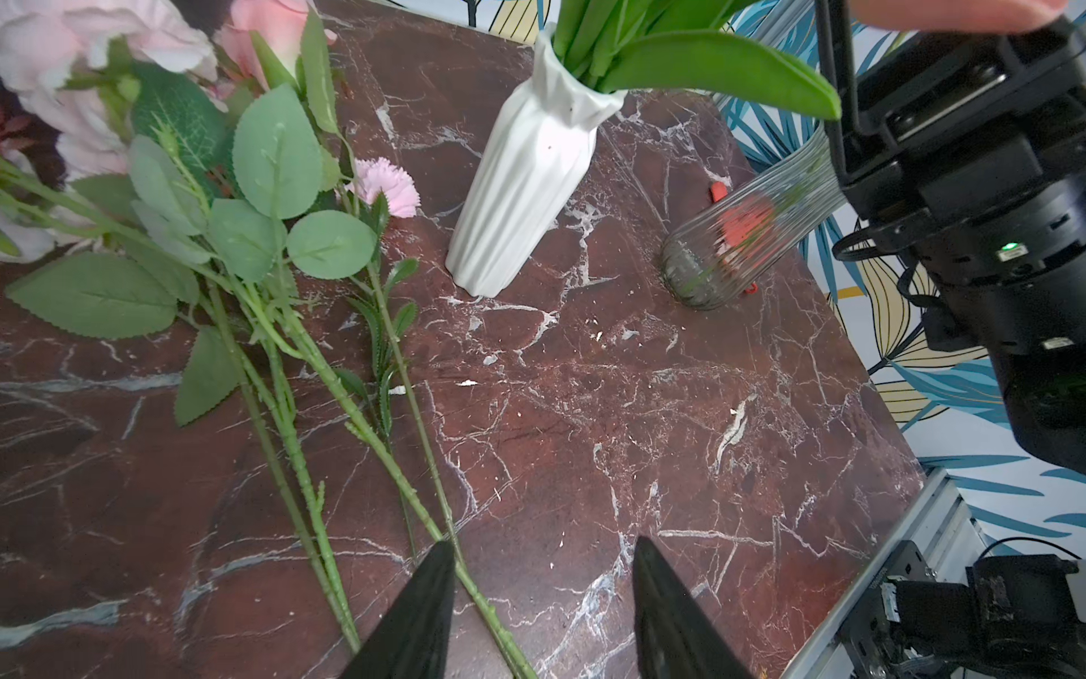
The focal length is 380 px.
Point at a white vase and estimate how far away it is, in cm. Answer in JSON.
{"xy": [537, 157], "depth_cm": 20.8}
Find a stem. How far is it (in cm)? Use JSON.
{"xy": [405, 380], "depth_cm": 24.5}
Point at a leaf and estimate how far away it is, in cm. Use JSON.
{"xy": [209, 378], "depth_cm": 22.1}
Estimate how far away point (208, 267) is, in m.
0.19
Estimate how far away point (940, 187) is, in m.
0.14
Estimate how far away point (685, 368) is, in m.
0.42
